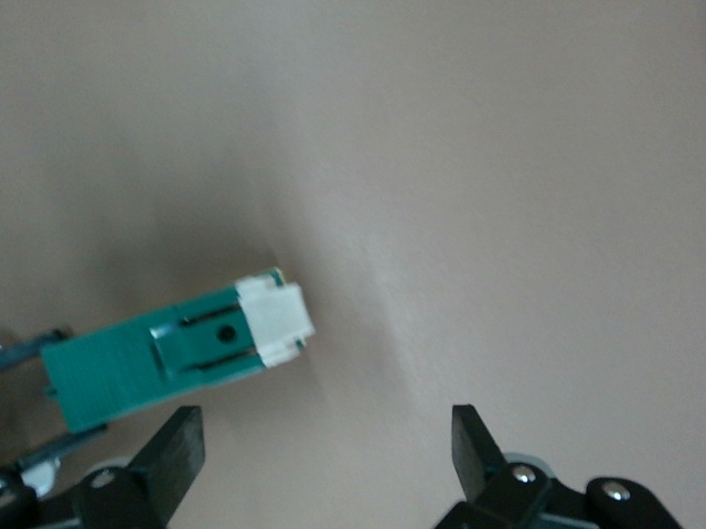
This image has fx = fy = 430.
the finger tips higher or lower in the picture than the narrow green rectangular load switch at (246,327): lower
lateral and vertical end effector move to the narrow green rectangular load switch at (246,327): left by 39 millimeters, then up by 27 millimeters
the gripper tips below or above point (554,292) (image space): below
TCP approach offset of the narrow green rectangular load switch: 37 millimeters
